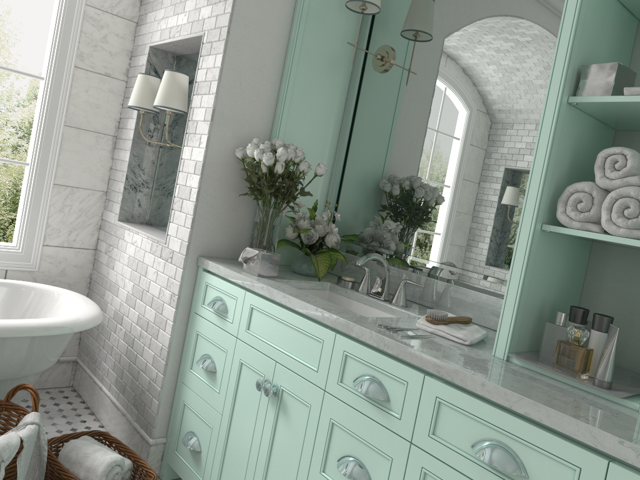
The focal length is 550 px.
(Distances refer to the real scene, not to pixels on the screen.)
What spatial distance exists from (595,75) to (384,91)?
1.34 m

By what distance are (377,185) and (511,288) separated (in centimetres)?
122

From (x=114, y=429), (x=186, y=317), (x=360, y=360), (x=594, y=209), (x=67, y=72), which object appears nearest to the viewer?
(x=594, y=209)

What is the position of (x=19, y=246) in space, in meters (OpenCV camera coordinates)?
(-1.81, 0.18, 3.33)

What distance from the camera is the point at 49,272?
3.47 metres

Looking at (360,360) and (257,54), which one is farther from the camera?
(257,54)

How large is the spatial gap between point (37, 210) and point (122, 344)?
1.00 metres

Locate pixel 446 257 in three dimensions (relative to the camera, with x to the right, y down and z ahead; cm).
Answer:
(57, 19, 251)

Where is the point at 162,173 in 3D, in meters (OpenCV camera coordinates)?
(-0.98, -0.27, 3.45)

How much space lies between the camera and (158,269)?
115 inches

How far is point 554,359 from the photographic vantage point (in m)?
3.88

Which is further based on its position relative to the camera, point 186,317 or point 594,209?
point 186,317

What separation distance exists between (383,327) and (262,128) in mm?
1394

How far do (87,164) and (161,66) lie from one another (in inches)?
30.8

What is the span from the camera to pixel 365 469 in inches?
70.3

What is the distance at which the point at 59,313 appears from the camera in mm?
2998

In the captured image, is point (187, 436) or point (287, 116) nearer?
point (187, 436)

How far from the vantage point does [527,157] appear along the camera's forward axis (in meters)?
2.28

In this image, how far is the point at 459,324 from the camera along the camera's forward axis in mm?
2077

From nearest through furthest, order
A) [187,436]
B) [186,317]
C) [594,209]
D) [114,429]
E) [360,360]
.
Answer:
[594,209]
[360,360]
[187,436]
[186,317]
[114,429]

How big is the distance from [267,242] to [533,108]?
1326 mm

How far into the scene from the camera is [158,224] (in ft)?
11.2

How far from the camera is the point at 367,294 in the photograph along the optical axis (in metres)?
2.59
